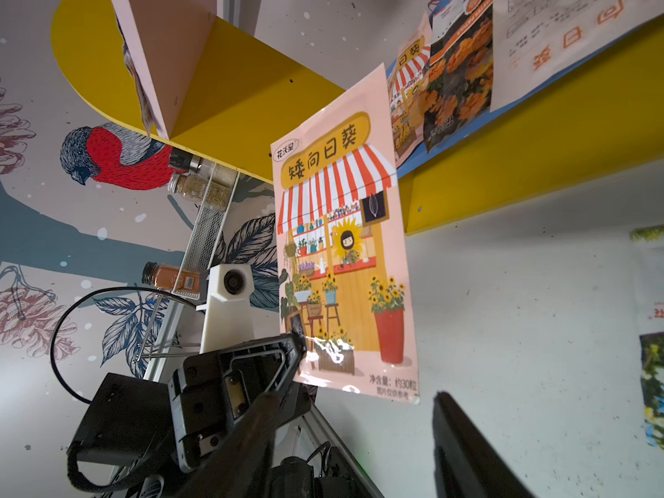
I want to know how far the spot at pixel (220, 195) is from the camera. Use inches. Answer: The depth is 24.5 inches.
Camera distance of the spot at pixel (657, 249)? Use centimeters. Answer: Depth: 19.7 centimeters.
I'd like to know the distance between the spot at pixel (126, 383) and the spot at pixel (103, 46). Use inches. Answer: About 14.6 inches, straight-line.
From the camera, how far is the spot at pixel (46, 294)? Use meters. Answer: About 0.609 meters.
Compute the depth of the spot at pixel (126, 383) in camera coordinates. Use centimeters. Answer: Roughly 25.7 centimeters.
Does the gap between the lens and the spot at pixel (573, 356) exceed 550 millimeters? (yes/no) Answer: no
